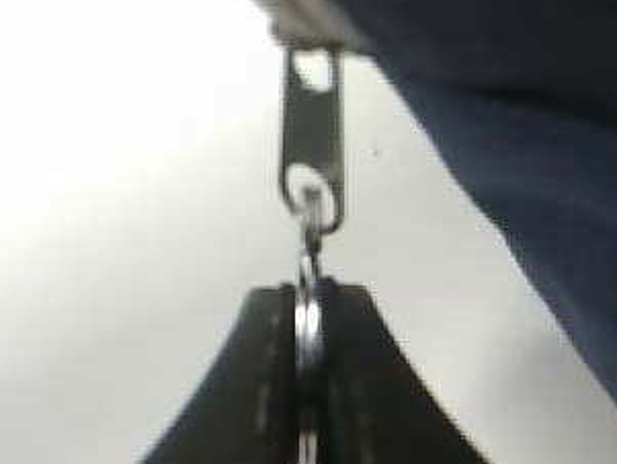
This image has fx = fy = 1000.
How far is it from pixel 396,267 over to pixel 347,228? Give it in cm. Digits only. 1.4
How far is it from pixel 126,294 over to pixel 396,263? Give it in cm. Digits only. 5.9
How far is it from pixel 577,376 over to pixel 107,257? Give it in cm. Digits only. 10.2
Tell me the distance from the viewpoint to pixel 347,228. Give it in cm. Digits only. 20.6
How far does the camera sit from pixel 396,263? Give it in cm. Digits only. 20.0
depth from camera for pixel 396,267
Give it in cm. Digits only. 19.9
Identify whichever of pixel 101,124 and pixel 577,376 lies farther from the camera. pixel 101,124
